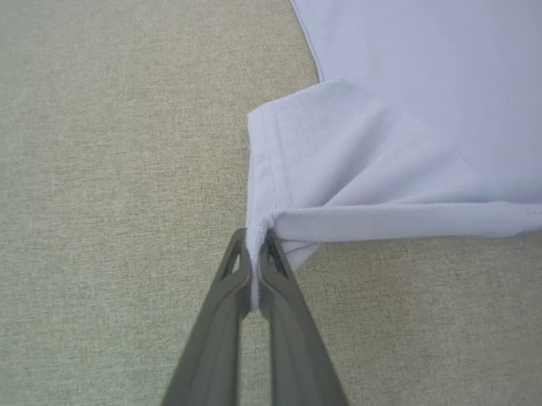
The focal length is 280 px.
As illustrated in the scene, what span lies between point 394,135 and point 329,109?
1.71 inches

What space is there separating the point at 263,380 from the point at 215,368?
10.6 centimetres

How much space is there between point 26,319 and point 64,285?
27 millimetres

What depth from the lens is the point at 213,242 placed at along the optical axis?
158mm

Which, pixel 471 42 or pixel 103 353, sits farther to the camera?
pixel 471 42

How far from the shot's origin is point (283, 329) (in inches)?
2.57

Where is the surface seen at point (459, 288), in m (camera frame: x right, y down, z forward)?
(0.107, 0.049, 0.160)

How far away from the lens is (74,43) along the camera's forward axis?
0.22 meters

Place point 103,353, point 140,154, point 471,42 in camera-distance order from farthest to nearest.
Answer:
point 471,42 > point 140,154 > point 103,353

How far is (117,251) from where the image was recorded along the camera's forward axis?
0.516 ft

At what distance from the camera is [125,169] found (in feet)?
0.56

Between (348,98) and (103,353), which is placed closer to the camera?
(103,353)

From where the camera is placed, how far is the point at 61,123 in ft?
0.61

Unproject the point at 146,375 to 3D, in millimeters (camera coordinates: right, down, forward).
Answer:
(-65, 90, 144)

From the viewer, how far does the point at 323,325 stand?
15.1 cm

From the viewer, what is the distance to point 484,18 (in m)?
0.23

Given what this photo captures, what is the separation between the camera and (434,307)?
15.7 centimetres

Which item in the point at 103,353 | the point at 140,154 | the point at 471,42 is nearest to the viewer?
the point at 103,353

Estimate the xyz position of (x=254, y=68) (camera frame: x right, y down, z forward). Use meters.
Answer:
(-0.013, -0.101, 0.206)

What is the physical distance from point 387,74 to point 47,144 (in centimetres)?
24.5

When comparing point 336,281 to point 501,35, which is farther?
point 501,35

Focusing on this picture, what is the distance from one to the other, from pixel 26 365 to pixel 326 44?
0.923 feet

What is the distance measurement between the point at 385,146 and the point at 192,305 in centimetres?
14.3
